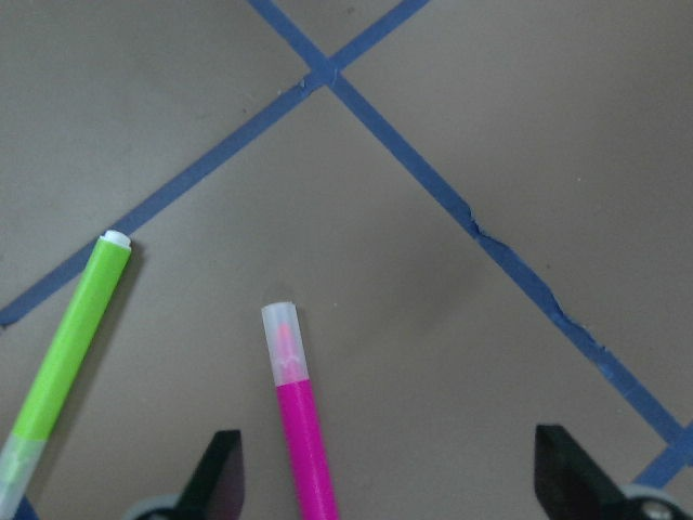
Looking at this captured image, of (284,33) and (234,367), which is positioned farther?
(284,33)

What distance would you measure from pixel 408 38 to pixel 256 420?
204 mm

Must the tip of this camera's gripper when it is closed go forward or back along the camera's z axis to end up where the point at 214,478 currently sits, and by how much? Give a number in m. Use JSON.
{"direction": "back", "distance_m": 0.040}

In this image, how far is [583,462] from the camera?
0.122 meters

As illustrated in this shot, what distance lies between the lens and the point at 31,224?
25.3 centimetres

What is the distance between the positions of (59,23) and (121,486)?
24.7cm

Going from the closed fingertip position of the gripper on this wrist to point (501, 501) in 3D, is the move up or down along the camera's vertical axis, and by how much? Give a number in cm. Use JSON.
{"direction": "down", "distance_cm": 4.3}

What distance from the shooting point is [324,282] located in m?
0.237

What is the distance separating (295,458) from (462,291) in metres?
0.103

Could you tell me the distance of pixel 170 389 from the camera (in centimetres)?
23.0

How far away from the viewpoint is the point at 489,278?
0.231 metres

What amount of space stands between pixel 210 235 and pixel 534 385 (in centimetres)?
16.4

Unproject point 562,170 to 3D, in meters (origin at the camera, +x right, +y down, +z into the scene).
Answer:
(0.102, -0.043, 0.241)

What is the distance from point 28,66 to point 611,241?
0.315m

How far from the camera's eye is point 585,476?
0.379 feet

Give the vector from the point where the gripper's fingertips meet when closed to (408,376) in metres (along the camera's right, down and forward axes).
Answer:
(0.015, -0.006, 0.064)

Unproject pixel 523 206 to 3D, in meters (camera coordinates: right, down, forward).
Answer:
(0.083, -0.025, 0.238)

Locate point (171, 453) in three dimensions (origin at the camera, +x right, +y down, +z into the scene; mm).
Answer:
(-79, 86, 224)

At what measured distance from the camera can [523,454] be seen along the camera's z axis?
0.702 ft

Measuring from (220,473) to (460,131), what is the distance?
191mm

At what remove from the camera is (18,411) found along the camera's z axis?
0.232 meters

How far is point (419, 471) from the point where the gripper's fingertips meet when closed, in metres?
0.067

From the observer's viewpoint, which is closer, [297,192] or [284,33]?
[297,192]

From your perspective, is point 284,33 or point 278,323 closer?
point 278,323

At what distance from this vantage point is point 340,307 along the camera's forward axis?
233mm
